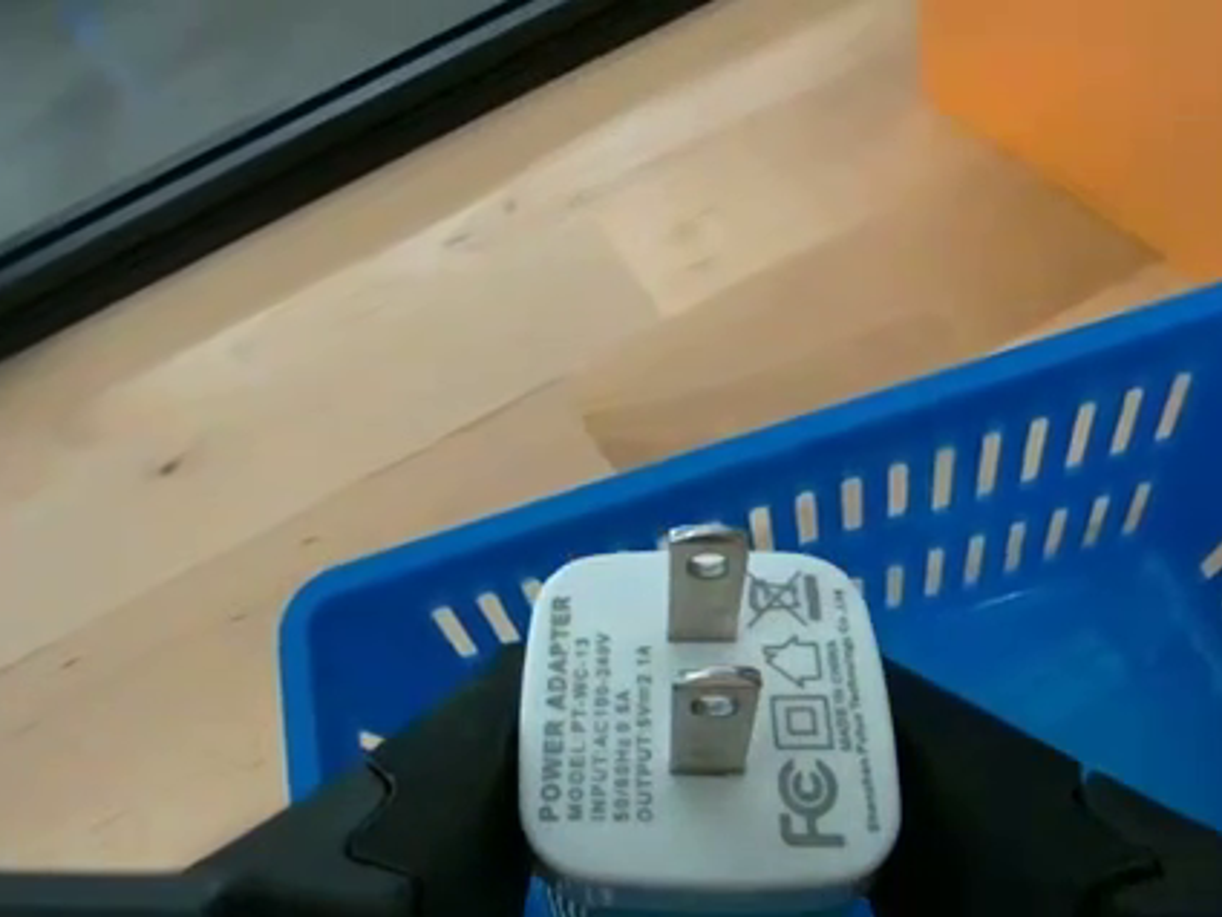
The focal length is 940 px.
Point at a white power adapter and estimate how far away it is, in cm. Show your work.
Location: (707, 754)
Edge pixels: (520, 751), (892, 751)
Apparent size = 892 - 520 = 372 px
Real size ≈ 3.2 cm
Depth = focal length * real size / apparent size = 940 * 3.2 / 372 = 8.1 cm
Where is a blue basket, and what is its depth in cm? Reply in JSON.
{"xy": [1157, 514], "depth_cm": 15.0}
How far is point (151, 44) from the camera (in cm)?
179.0
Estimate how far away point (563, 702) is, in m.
0.082
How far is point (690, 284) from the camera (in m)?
0.210
